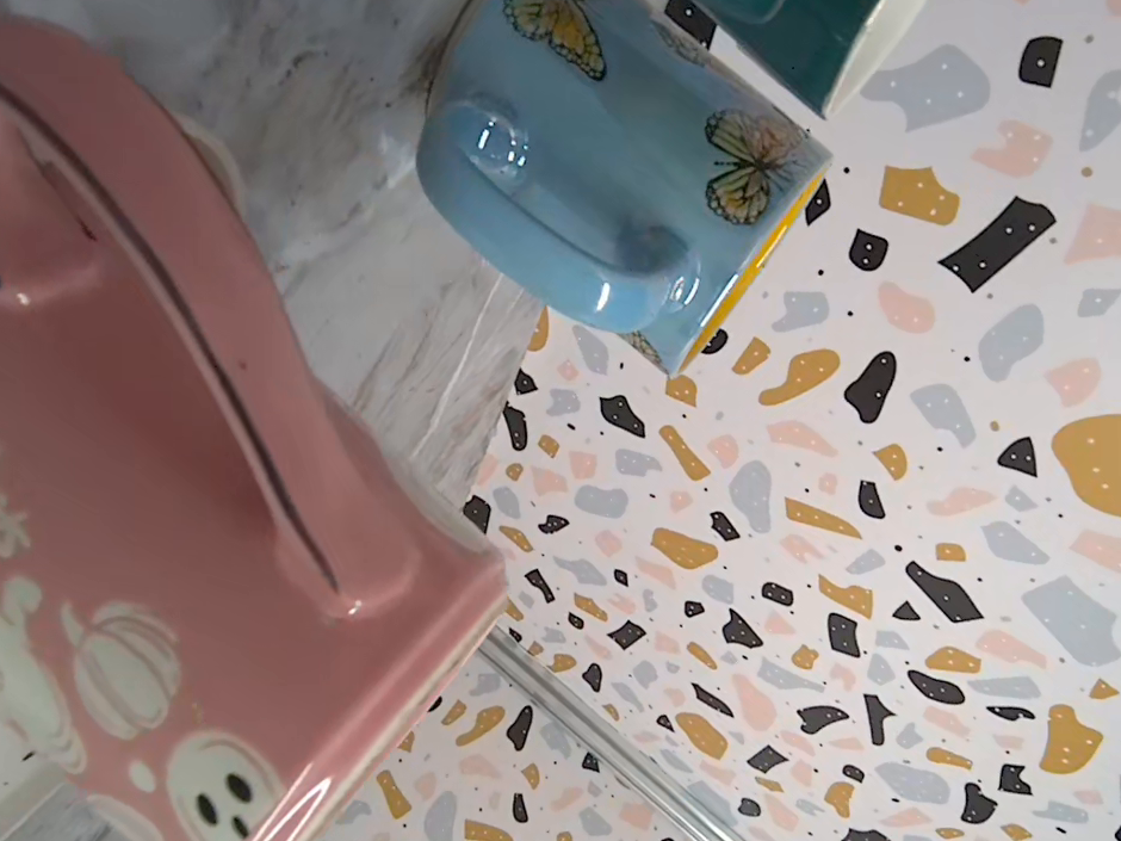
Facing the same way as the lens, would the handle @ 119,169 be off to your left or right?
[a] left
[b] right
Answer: [a] left
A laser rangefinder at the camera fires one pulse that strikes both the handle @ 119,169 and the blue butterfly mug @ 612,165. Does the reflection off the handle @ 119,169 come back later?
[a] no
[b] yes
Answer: [a] no
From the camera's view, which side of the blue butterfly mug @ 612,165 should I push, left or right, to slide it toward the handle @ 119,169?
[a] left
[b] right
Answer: [b] right
